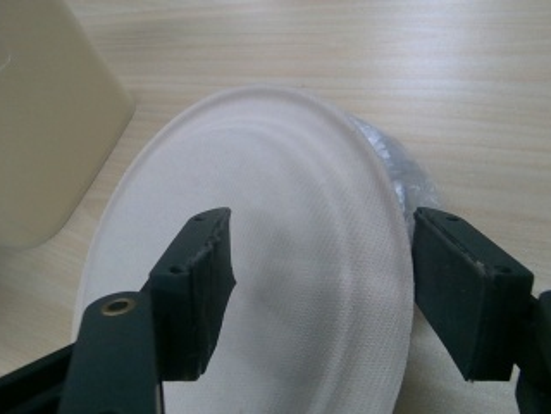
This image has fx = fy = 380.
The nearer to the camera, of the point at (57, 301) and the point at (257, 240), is the point at (257, 240).
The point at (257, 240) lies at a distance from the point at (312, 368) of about 0.039 meters.
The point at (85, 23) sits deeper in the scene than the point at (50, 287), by 0.196 meters.
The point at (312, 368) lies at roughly 0.086 meters from the camera.
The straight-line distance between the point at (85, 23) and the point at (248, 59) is 0.248 meters.
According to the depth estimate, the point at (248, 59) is 0.288 meters from the camera.
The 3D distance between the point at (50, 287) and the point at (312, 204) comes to 0.183 meters.
